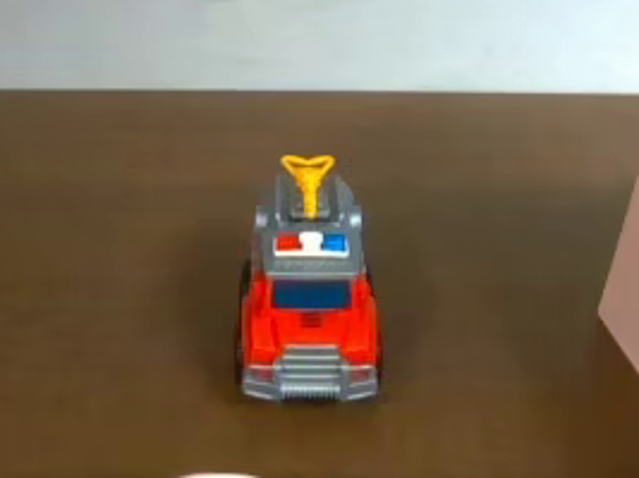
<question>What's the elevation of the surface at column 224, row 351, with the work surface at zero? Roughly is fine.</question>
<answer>about 0 mm</answer>
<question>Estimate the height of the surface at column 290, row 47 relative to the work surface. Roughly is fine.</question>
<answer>about 35 mm</answer>
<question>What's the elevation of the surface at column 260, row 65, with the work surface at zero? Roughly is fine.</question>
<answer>about 20 mm</answer>
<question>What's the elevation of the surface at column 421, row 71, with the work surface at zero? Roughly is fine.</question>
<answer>about 16 mm</answer>
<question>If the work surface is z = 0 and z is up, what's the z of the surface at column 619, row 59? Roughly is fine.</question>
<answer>about 28 mm</answer>
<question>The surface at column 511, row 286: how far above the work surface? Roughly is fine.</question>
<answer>about 0 mm</answer>
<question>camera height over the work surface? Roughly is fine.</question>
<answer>about 252 mm</answer>
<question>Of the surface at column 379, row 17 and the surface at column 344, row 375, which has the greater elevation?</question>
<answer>the surface at column 379, row 17</answer>
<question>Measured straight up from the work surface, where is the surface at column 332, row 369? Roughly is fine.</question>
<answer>about 25 mm</answer>
